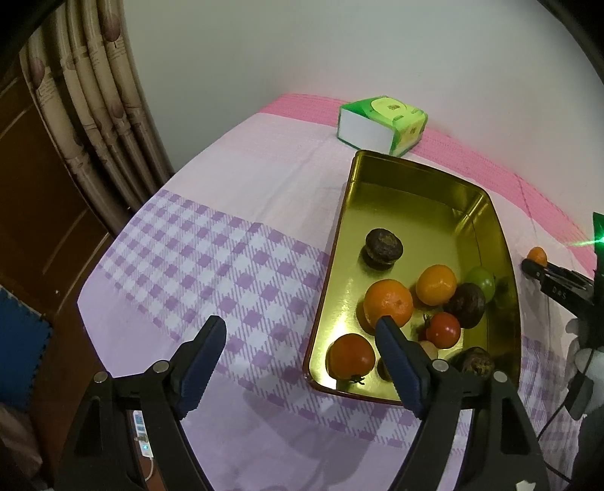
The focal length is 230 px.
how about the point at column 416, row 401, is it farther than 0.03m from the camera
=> yep
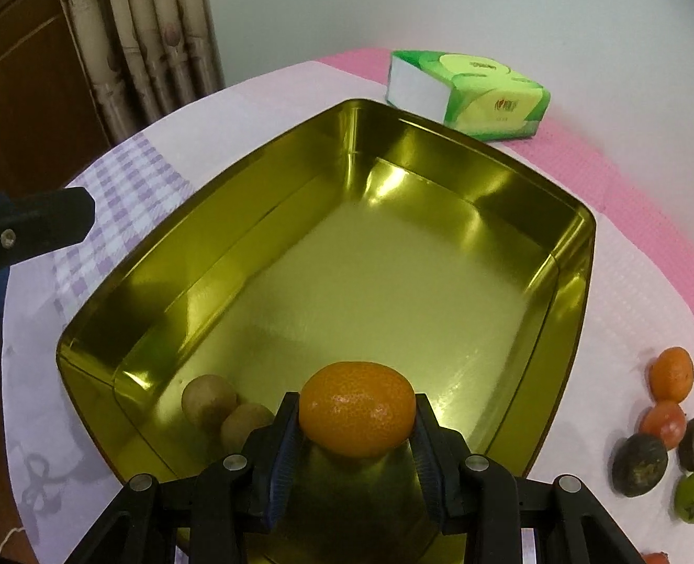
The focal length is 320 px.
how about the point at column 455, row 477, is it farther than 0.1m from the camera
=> nope
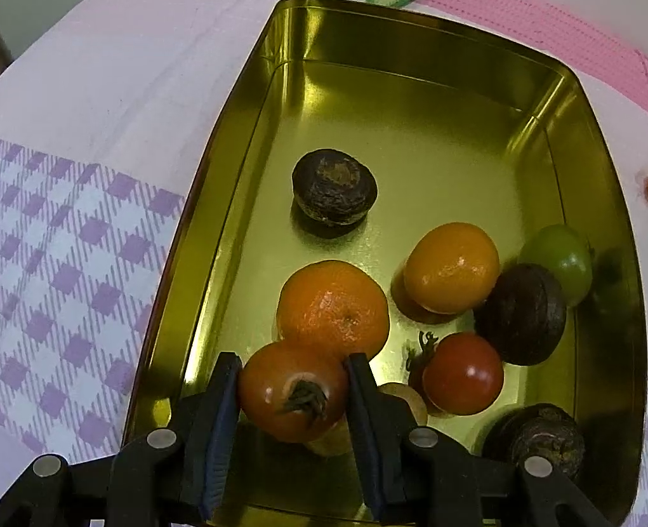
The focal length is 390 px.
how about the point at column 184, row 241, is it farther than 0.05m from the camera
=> yep
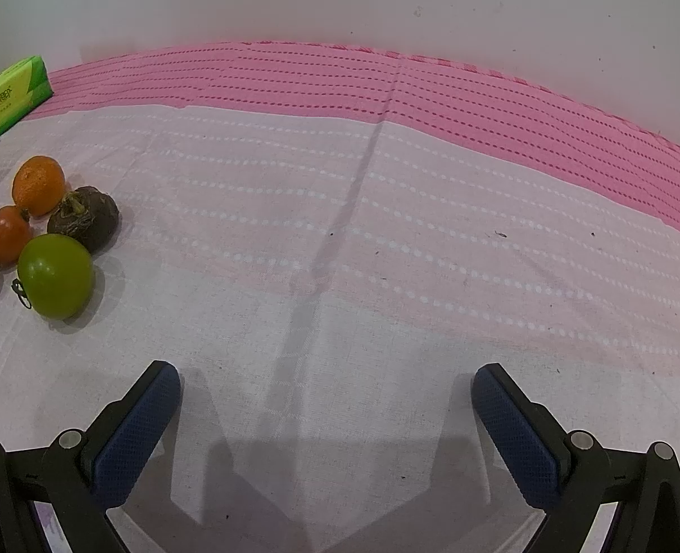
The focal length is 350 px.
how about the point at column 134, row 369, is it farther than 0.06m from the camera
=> yep
